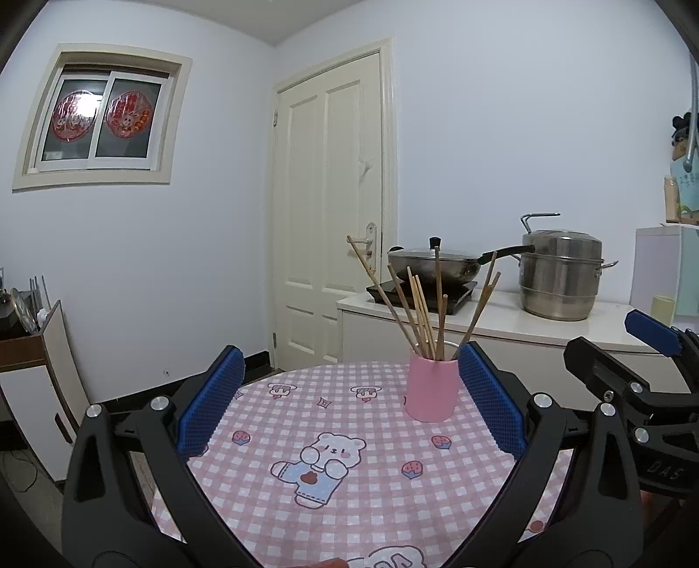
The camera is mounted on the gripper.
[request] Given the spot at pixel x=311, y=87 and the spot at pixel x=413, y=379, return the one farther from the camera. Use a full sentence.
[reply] Between the spot at pixel x=311, y=87 and the spot at pixel x=413, y=379, the more distant from the lens is the spot at pixel x=311, y=87.
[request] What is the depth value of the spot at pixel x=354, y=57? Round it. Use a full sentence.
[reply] The camera is separated from the spot at pixel x=354, y=57 by 1.2 m.
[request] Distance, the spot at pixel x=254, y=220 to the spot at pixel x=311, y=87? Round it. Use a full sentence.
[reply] Measured in 3D, the distance from the spot at pixel x=254, y=220 to the spot at pixel x=311, y=87 is 1.0 m.
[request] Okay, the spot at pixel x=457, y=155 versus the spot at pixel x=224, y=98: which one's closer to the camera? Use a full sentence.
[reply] From the camera's viewpoint, the closer of the spot at pixel x=457, y=155 and the spot at pixel x=224, y=98 is the spot at pixel x=457, y=155.
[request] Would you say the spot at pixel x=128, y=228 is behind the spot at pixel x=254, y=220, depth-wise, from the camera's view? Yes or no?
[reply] No
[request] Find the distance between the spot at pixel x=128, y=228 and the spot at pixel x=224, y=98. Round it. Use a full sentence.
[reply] Measured point to point, the spot at pixel x=128, y=228 and the spot at pixel x=224, y=98 are 1.0 m apart.
